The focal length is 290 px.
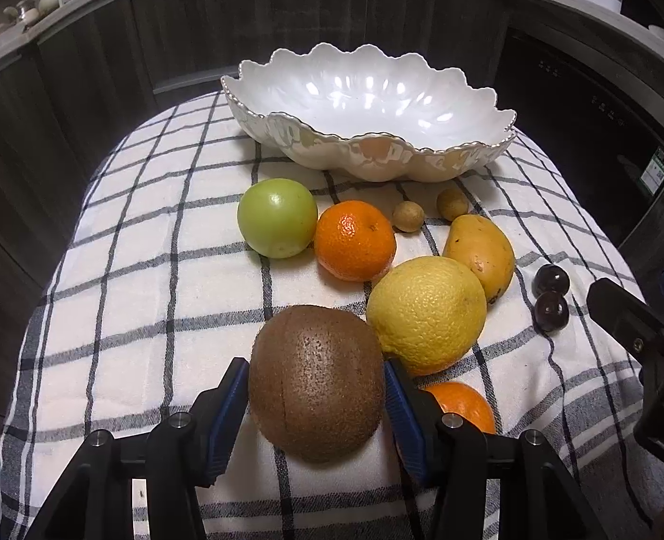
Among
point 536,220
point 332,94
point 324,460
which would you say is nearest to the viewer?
point 324,460

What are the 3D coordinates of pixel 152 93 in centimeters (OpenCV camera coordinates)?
(-50.1, -51.9, 61.2)

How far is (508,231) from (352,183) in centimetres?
13.9

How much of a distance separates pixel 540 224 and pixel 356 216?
201mm

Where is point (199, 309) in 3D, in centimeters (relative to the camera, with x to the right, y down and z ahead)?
(-7.8, 2.3, 16.0)

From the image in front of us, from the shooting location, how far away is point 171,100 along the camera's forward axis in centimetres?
65.1

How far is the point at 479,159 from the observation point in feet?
0.61

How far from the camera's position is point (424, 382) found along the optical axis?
0.466 feet

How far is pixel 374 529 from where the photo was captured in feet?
0.31

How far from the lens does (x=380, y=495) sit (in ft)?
0.35

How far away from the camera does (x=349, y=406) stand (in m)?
0.09

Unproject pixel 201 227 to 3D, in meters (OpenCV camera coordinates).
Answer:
(-0.095, -0.032, 0.200)

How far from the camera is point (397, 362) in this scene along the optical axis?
0.356 ft

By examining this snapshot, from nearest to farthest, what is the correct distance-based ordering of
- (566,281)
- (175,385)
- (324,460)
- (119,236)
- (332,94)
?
(324,460) < (175,385) < (566,281) < (119,236) < (332,94)

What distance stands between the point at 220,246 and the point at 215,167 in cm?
10.1

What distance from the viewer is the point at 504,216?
8.99 inches

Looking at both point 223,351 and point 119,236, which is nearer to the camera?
point 223,351

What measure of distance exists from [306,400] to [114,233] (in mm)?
214

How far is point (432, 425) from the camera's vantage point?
7.3cm

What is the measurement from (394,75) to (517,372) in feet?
1.22

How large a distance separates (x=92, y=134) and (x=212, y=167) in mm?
846

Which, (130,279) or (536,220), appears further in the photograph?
(536,220)

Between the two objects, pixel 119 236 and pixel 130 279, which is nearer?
pixel 130 279
